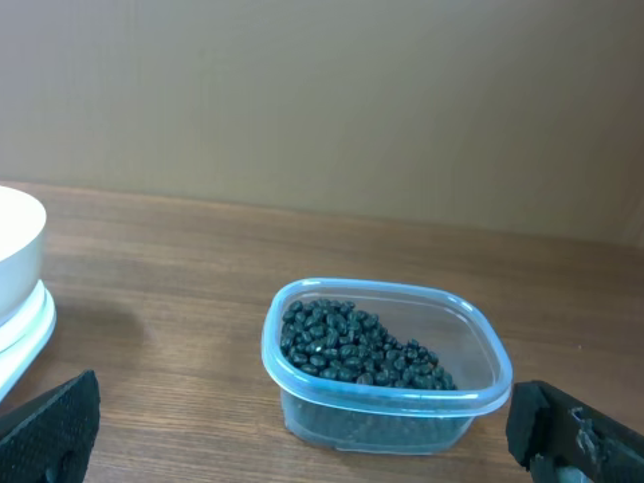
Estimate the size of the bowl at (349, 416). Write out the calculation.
True span ≈ 15.4 cm
Edge pixels: (263, 358), (512, 377)
Span in the image = √((512 − 263)² + (377 − 358)²) = 250 px
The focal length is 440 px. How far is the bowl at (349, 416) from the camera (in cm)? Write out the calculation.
Depth = focal length × true span ÷ span in the image = 440 × 15.4 ÷ 250 = 27.1 cm
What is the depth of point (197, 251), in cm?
50.0
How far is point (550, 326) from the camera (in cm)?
44.7
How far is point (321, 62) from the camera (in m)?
0.550
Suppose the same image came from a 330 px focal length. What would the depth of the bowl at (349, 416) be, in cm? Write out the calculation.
Depth = focal length × true span ÷ span in the image = 330 × 15.4 ÷ 250 = 20.3 cm
